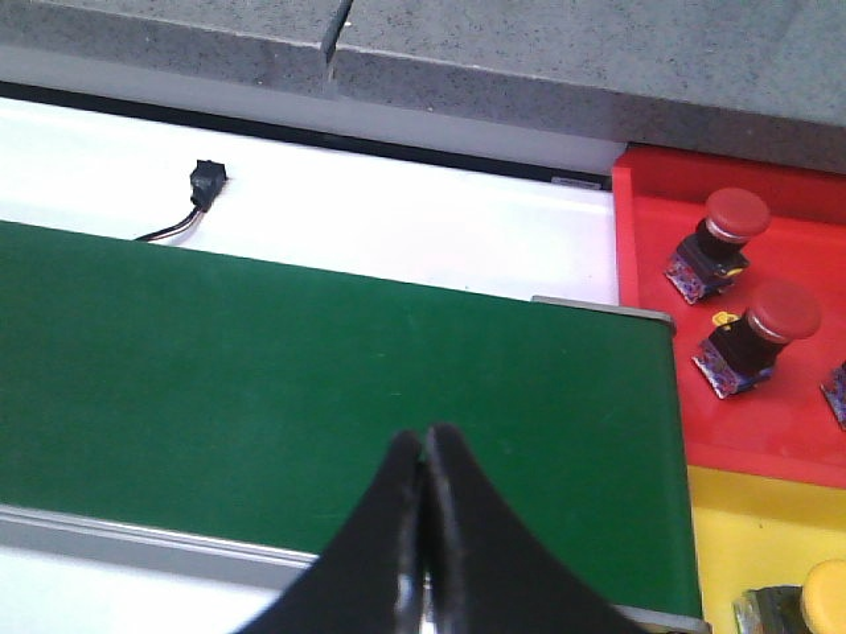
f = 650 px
Query: Which statement about distance from the camera is false: the yellow button seen at x=824, y=591 is nearer or the red cap seen at x=738, y=211 is nearer?
Result: the red cap is nearer
Query: Dragging the red cap seen at x=738, y=211 to the right in the image: away from the centre or toward the centre?
Result: away from the centre
Query: Would shoving the yellow button seen at x=824, y=591 rightward bring it closer to the middle of the picture?
Result: no
Query: As seen from the camera, a string stretched from the gripper to the yellow button seen at x=824, y=591 would run in which direction, right or left?
Result: right
